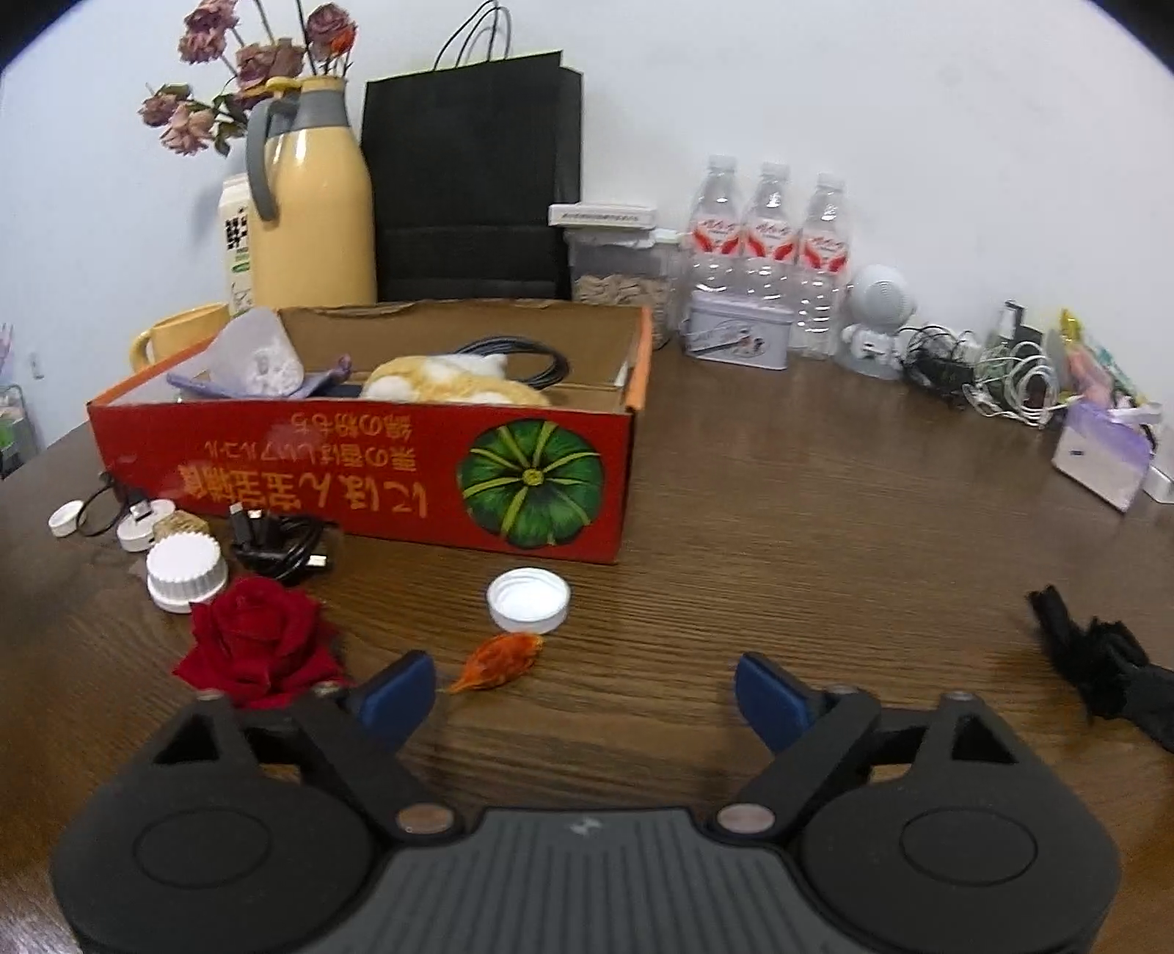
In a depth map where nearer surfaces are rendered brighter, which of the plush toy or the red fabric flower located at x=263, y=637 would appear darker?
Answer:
the plush toy
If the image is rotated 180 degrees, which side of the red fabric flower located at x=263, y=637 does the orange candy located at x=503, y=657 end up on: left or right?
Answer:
left
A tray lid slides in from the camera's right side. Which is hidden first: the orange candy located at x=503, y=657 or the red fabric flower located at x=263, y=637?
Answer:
the orange candy
